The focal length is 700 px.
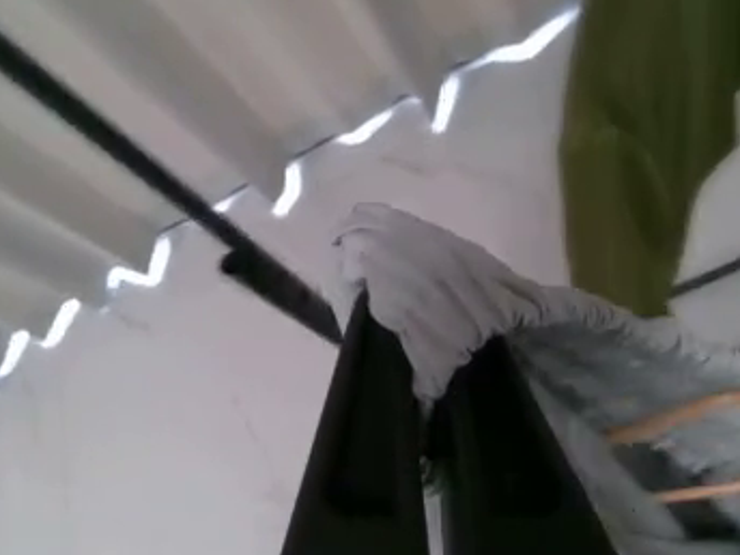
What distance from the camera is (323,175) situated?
5.461ft

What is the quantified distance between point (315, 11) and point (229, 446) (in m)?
0.888

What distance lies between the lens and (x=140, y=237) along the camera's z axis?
1702 mm

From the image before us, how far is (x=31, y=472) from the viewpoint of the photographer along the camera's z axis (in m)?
1.680

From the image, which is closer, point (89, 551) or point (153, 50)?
point (153, 50)

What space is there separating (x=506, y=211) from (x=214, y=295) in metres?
0.708

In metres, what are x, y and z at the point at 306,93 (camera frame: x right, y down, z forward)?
(-0.131, -0.377, 1.459)

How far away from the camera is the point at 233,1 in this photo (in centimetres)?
122.2

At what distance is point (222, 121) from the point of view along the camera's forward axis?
143.8 centimetres

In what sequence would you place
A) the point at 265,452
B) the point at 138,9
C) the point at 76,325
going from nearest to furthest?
the point at 138,9 → the point at 265,452 → the point at 76,325

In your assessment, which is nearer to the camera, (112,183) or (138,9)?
(138,9)

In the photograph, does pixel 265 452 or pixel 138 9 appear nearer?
pixel 138 9

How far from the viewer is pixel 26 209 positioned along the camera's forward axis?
146.6cm

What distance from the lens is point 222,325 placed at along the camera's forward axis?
1619mm

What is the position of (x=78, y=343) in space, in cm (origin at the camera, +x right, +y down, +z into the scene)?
(-75.7, 17.1, 179.1)

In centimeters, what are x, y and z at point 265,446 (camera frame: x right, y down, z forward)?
(-21.8, 35.3, 144.4)

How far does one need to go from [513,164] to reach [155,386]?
3.121ft

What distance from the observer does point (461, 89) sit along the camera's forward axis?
1.557 meters

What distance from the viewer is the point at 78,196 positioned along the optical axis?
5.020 ft

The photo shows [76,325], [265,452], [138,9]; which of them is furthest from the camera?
[76,325]

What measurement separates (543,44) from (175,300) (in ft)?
3.362

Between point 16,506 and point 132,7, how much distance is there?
1210 millimetres

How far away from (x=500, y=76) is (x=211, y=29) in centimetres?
64.4
